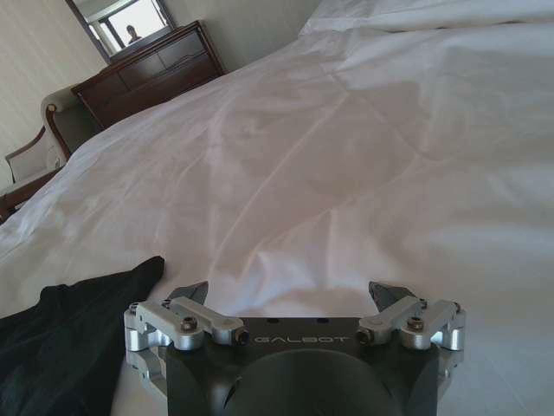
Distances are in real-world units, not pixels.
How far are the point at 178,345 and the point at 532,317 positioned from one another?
0.160 m

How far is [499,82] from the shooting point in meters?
0.359

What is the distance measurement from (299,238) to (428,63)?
1.140ft

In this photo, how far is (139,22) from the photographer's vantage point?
290.9cm

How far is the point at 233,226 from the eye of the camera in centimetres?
37.1

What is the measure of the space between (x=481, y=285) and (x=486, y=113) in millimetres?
229

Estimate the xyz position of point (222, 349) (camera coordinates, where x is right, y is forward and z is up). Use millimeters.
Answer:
(-18, 118, -49)

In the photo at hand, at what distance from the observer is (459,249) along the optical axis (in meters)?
0.198

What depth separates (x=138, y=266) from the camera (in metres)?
0.363

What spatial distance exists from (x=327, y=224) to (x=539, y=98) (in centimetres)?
23.6

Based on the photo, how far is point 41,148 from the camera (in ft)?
10.513

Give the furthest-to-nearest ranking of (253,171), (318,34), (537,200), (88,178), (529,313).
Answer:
(318,34)
(88,178)
(253,171)
(537,200)
(529,313)

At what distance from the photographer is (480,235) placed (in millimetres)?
197

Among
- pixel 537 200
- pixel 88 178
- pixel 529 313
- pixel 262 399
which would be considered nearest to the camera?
pixel 262 399

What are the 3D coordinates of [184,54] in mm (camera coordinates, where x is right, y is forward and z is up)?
(-699, 2666, 1236)

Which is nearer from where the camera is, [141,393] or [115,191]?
[141,393]

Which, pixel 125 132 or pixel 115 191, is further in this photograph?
pixel 125 132

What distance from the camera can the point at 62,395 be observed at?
0.761 feet

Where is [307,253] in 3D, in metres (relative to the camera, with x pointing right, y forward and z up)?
(0.027, 0.265, -0.033)

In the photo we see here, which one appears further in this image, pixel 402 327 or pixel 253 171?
pixel 253 171

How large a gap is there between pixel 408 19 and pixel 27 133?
3745mm

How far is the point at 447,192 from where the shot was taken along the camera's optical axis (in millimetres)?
230

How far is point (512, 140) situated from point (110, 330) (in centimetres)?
37.9
